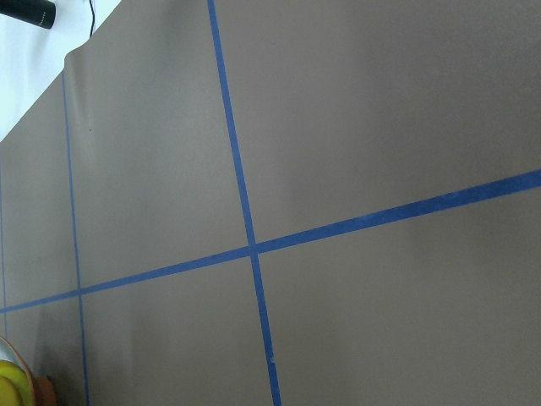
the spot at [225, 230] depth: 0.408 m
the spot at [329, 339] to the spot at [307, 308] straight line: 0.031 m
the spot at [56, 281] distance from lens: 0.695 m
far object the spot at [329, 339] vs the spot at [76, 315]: the spot at [76, 315]
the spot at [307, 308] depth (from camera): 0.337 m
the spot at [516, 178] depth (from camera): 0.238 m
